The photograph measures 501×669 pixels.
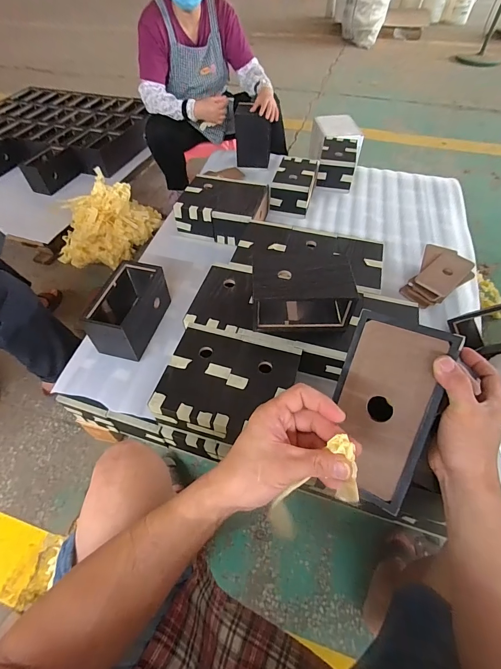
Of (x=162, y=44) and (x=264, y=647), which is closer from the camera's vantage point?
(x=264, y=647)

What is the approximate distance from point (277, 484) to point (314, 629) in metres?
0.711

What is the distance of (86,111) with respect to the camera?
79.93 inches

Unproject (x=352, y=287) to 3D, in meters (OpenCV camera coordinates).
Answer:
(0.217, -0.100, 0.694)

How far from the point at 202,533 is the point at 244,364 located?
1.341ft

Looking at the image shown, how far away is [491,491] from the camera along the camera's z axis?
0.327 meters

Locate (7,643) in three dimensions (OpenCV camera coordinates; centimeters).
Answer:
(-20.9, 26.5, 28.0)

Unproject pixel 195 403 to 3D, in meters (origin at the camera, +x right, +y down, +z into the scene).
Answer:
(-0.109, 0.137, 0.643)

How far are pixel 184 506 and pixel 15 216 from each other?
6.214 feet

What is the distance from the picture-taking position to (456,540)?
1.097 feet

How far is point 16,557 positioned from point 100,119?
221.7cm

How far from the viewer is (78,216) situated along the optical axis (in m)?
1.303

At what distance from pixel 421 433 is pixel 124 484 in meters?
0.353

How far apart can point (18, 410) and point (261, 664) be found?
1.016 meters

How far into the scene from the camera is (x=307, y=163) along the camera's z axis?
1.306 metres

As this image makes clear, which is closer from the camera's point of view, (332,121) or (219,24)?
(219,24)

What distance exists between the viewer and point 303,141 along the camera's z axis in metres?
2.327

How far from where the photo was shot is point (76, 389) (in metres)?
0.794

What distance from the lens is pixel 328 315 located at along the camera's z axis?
770 mm

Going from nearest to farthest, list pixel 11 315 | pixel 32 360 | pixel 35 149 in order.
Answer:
pixel 11 315, pixel 32 360, pixel 35 149

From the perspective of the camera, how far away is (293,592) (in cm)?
78.1

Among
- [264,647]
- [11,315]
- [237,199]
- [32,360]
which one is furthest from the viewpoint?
[237,199]

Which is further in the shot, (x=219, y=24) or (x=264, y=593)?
(x=219, y=24)
